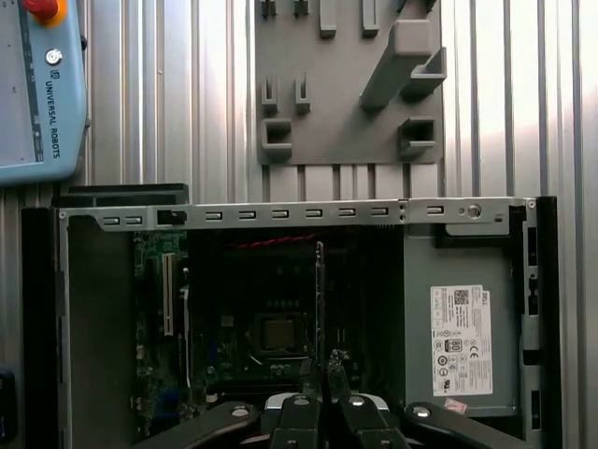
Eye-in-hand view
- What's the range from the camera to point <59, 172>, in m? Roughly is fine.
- 0.38 meters.
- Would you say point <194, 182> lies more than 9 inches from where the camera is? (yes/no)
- Yes.
